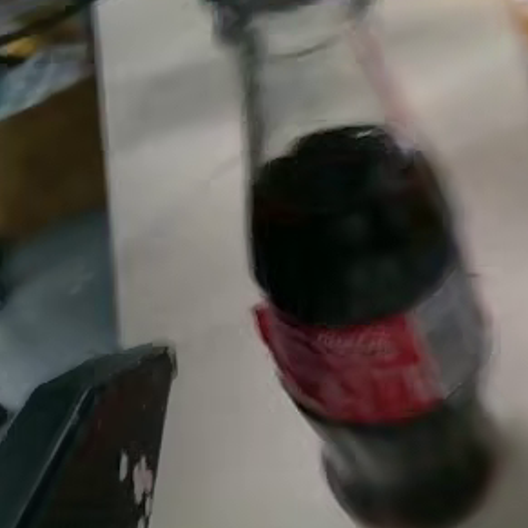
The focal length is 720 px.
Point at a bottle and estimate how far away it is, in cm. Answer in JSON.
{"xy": [369, 316], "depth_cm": 15.5}
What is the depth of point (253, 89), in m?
0.136
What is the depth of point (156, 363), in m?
0.094
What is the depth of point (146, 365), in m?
0.090
